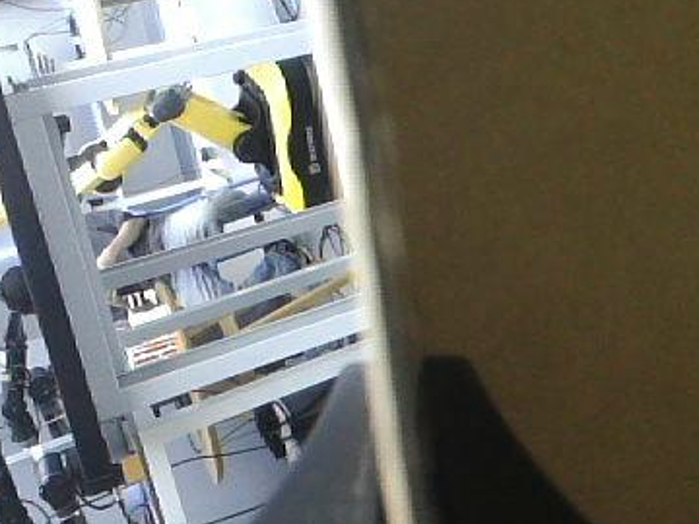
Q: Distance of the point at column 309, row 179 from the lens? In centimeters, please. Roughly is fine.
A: The camera is 362 centimeters from the point at column 309, row 179.
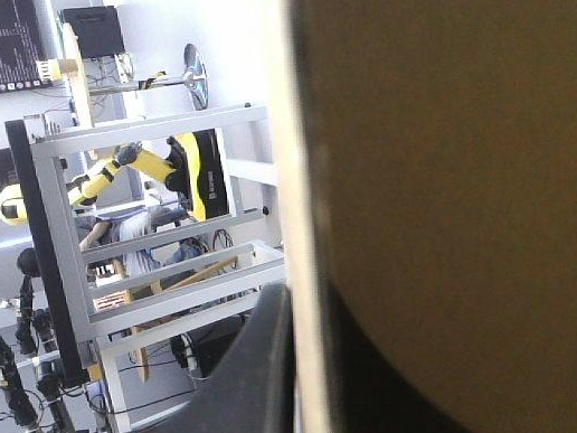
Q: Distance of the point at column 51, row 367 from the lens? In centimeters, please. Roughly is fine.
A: The camera is 198 centimeters from the point at column 51, row 367.
